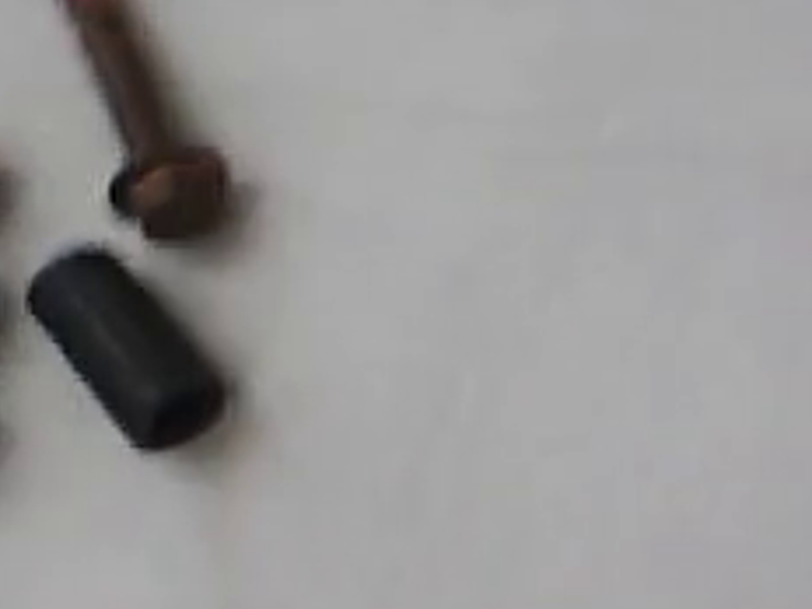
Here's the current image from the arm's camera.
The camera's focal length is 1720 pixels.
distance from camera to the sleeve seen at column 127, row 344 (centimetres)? Approximately 26.8 centimetres
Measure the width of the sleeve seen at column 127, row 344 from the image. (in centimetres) Approximately 1.8 centimetres
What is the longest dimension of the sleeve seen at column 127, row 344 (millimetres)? Approximately 37 millimetres
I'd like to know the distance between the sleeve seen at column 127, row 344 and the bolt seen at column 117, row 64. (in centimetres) Approximately 5.2 centimetres
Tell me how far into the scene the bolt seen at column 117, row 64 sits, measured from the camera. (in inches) Approximately 11.4 inches
